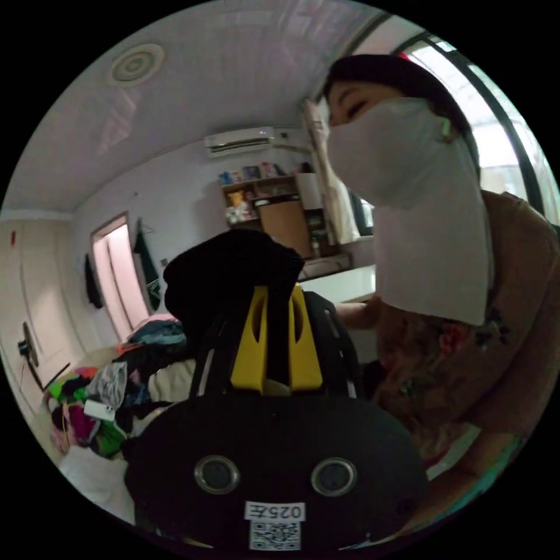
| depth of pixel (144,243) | 6.1 feet |
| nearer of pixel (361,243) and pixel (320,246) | pixel (361,243) |
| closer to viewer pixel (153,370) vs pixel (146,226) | pixel (153,370) |
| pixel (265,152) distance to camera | 6.5 feet |
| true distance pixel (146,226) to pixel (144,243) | 0.9 feet |
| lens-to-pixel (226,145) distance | 5.7 feet |
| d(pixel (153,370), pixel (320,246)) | 7.0 feet |
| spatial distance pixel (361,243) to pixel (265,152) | 6.4 feet |
